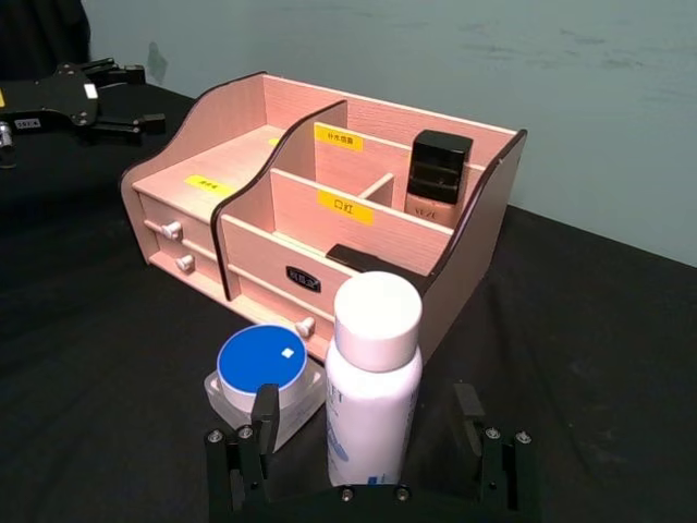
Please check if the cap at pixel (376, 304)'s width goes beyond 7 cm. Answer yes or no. No
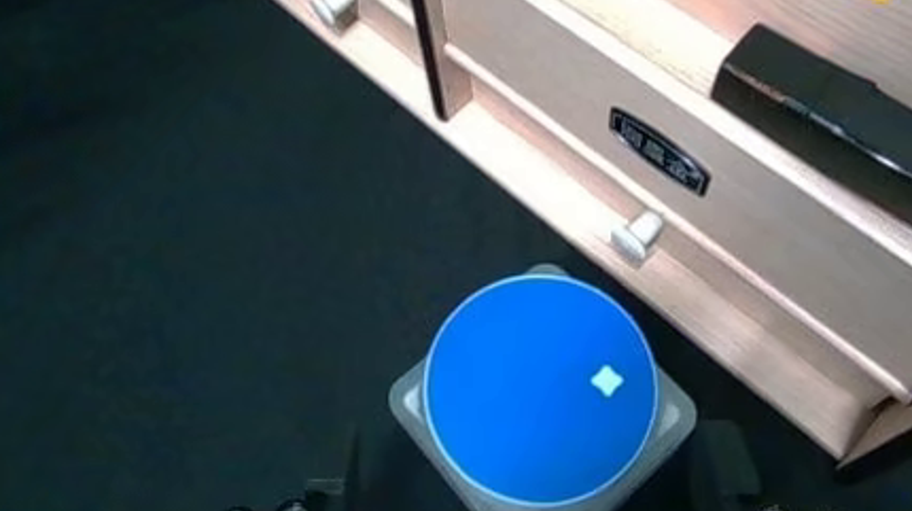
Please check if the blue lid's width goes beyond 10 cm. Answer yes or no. No
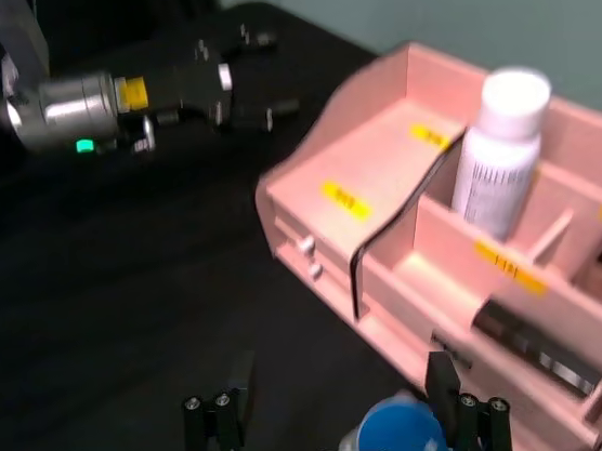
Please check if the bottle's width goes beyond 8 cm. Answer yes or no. No
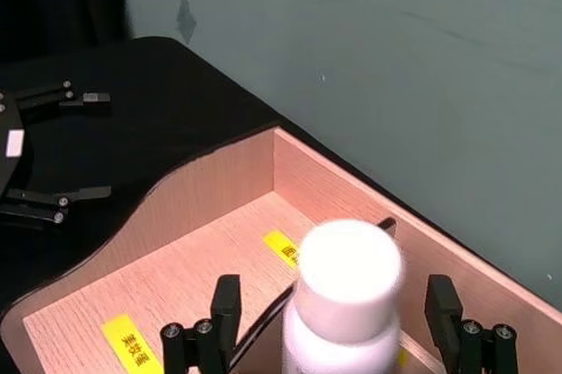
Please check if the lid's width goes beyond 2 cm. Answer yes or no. Yes
